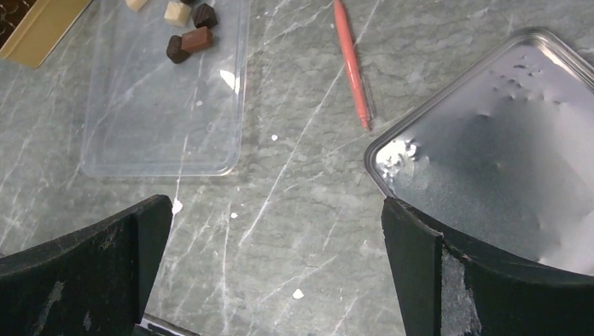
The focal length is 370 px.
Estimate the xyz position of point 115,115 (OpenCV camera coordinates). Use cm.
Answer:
(-24.6, -7.1, 49.3)

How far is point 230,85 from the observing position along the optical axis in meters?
0.42

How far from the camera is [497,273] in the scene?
71mm

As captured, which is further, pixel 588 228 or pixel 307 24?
pixel 307 24

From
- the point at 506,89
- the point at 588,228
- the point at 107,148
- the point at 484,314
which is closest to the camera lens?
the point at 484,314

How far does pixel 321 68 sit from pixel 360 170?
0.374 feet

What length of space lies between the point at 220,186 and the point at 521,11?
333 mm

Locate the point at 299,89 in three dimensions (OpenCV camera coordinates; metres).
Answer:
(0.003, -0.083, 0.388)

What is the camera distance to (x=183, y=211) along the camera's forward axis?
1.407 feet

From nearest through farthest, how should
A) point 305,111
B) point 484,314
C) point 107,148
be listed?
1. point 484,314
2. point 305,111
3. point 107,148

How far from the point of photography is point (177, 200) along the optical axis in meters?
0.43

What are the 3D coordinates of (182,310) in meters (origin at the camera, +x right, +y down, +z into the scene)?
(-0.129, 0.159, 0.413)

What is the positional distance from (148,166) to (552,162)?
1.378ft

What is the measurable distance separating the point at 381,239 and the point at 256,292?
140mm

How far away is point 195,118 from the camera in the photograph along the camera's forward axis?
438mm

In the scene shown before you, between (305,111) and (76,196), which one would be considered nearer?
(305,111)

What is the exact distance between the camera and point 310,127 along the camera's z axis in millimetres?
378

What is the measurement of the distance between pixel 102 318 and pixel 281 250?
0.934 ft

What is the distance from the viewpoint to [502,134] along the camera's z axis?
1.013ft

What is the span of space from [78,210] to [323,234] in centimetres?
35.4

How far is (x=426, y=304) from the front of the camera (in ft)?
0.34

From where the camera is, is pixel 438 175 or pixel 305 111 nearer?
pixel 438 175

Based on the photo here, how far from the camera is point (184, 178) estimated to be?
434 mm
